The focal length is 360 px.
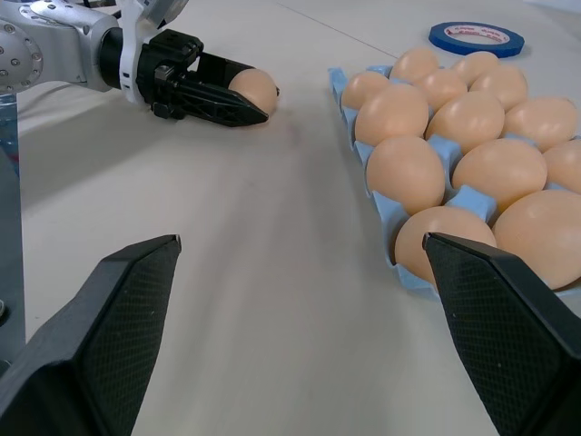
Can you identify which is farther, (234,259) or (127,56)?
(127,56)

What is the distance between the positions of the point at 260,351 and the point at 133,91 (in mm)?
233

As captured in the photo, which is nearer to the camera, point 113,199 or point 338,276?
point 338,276

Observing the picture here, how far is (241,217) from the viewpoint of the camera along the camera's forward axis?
0.732 ft

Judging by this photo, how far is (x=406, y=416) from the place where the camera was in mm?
135

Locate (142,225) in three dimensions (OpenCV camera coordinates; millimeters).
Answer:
(-88, 5, 219)

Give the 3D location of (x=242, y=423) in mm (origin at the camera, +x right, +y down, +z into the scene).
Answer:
(-16, 78, 135)

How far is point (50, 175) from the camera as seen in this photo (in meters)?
0.261

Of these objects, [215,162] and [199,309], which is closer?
[199,309]

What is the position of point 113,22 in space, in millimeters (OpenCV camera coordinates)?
(-140, -158, 286)

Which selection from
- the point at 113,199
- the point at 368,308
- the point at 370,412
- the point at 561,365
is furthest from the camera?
the point at 113,199

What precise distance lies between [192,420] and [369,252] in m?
0.120

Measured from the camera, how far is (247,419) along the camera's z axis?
13.6 centimetres

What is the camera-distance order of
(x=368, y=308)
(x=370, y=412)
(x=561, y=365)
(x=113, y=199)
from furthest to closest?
(x=113, y=199)
(x=368, y=308)
(x=370, y=412)
(x=561, y=365)

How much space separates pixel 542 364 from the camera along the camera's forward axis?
58mm

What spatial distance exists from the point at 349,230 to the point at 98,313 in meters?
0.169

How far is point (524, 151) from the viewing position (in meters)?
0.187

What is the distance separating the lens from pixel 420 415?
135 mm

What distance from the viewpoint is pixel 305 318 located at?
0.169 m

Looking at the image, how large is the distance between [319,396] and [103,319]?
0.350 ft

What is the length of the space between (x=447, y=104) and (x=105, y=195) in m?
0.238

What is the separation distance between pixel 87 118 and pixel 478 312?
0.356 m

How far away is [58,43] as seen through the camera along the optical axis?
27.0cm
